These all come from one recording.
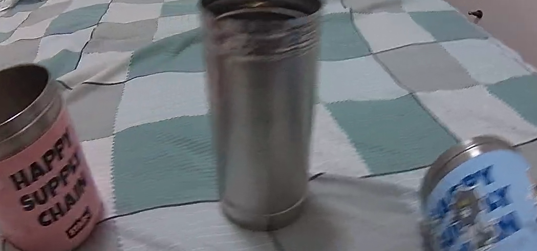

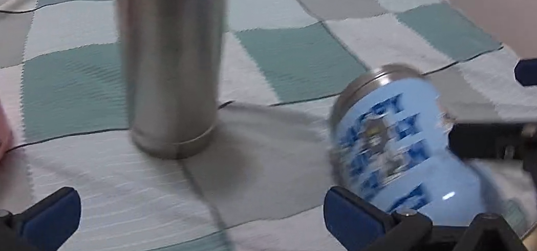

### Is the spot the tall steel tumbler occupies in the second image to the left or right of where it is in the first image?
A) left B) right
A)

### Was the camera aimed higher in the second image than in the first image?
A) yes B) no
B)

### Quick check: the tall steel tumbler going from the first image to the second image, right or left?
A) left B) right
A)

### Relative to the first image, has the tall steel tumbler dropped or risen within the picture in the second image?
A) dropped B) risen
B)

